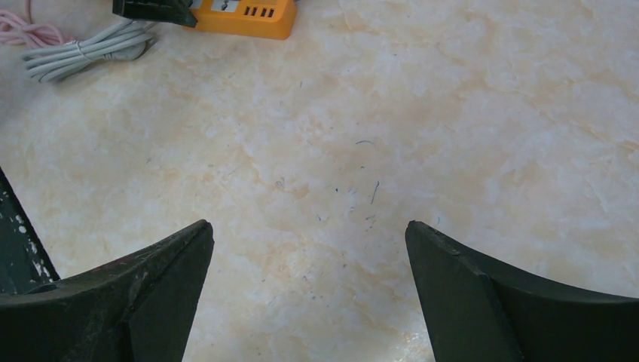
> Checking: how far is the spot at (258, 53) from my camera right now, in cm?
39.9
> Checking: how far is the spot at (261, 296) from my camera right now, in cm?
32.7
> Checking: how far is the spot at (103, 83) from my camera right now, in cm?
43.6
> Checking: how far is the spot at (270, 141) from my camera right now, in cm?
36.7
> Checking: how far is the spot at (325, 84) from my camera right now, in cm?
37.1
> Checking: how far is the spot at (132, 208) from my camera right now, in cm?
38.0
